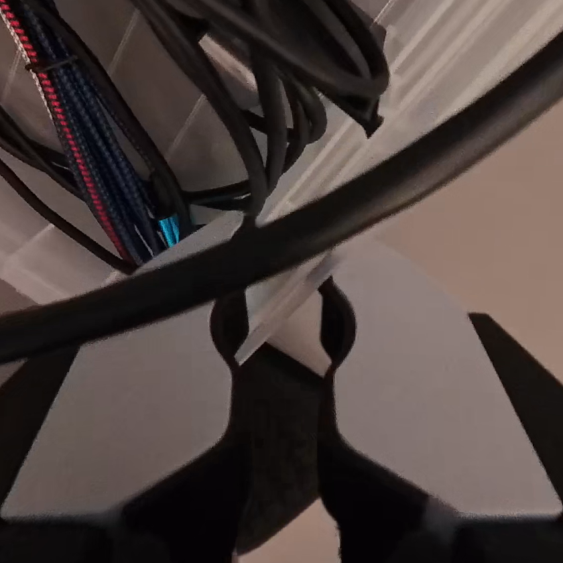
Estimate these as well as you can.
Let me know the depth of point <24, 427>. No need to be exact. ~8cm
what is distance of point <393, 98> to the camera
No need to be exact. ~16cm
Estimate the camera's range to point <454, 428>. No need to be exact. ~7cm
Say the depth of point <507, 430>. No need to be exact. ~7cm
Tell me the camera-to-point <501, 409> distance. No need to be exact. ~8cm
